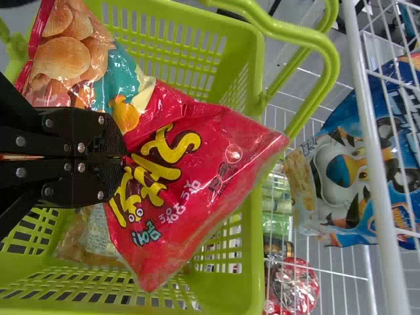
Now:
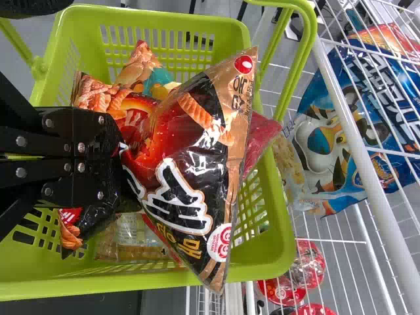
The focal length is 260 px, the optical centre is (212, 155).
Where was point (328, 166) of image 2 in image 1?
[344, 201]
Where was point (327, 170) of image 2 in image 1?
[342, 205]
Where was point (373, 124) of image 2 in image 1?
[405, 168]
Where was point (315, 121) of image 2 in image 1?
[339, 147]
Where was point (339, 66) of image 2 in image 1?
[380, 91]
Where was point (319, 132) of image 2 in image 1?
[342, 161]
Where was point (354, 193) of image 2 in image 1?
[366, 236]
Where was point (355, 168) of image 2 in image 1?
[372, 214]
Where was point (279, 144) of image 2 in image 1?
[296, 160]
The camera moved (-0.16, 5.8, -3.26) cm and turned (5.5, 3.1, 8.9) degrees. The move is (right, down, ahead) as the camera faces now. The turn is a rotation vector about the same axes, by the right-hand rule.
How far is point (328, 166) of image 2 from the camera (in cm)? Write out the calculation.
Match in image 1: (344, 201)
Lens distortion: small
With the camera's turn undone = (344, 201) rotated by (-5.5, -3.1, -8.9) degrees = (336, 206)
Parallax in y = 206 - 166 = 40 px
Pixels from centre = 206 - 155 = 51 px
Depth = (focal length · move down - pixels from centre · move ahead) / parallax = (260 · 5.8 - 51 · (-3.26)) / 40 = (1508 - (-166.26)) / 40 = 1674.26 / 40 = 41.9 cm
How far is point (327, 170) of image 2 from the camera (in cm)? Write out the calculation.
Match in image 1: (342, 205)
Lens distortion: small
With the camera's turn undone = (342, 205) rotated by (-5.5, -3.1, -8.9) degrees = (335, 210)
Parallax in y = 210 - 170 = 40 px
Pixels from centre = 210 - 155 = 55 px
Depth = (focal length · move down - pixels from centre · move ahead) / parallax = (260 · 5.8 - 55 · (-3.26)) / 40 = (1508 - (-179.3)) / 40 = 1687.3 / 40 = 42.2 cm
